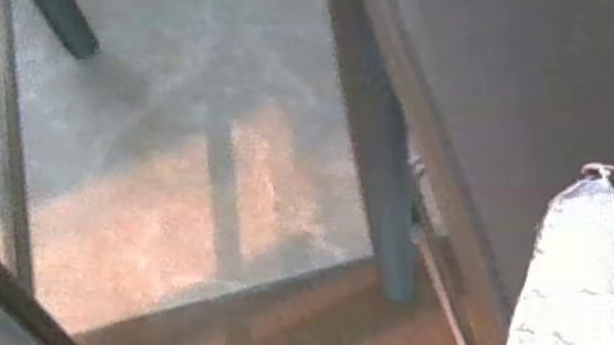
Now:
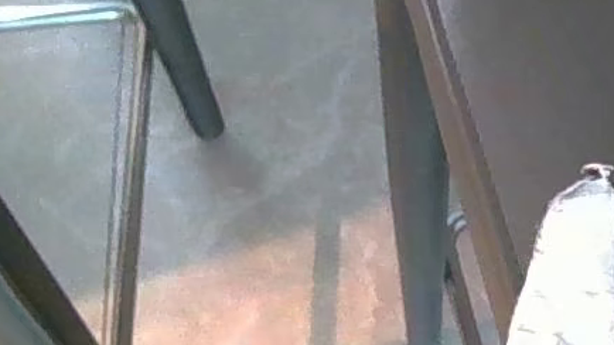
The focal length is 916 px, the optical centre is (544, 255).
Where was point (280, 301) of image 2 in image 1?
[180, 208]
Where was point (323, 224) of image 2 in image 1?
[213, 128]
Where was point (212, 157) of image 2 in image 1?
[91, 76]
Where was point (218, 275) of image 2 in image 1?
[114, 190]
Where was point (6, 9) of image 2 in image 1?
out of view
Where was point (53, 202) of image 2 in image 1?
out of view
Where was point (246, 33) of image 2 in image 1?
out of view
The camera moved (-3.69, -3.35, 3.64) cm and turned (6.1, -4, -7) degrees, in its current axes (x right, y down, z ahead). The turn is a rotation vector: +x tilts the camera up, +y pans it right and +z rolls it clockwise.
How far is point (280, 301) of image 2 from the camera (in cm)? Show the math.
Same point in image 1: (180, 208)
Lens distortion: small
Corrected for the turn = (180, 208) rotated by (-6.1, 4, 7) degrees = (255, 266)
Disparity in y = 266 - 301 = -35 px
Pixels from centre = 266 - 255 = 11 px
Depth = (focal length * move down - pixels from centre * move ahead) / disparity = (916 * (-3.35) - 11 * 3.64) / (-35) = (-3068.6 - 40.04) / (-35) = -3108.64 / (-35) = 88.8 cm
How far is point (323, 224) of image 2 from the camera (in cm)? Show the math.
Same point in image 1: (213, 128)
Lens distortion: small
Corrected for the turn = (213, 128) rotated by (-6.1, 4, 7) degrees = (298, 194)
Disparity in y = 194 - 224 = -30 px
Pixels from centre = 194 - 255 = -61 px
Depth = (focal length * move down - pixels from centre * move ahead) / disparity = (916 * (-3.35) - (-61) * 3.64) / (-30) = (-3068.6 - (-222.04)) / (-30) = -2846.56 / (-30) = 94.9 cm
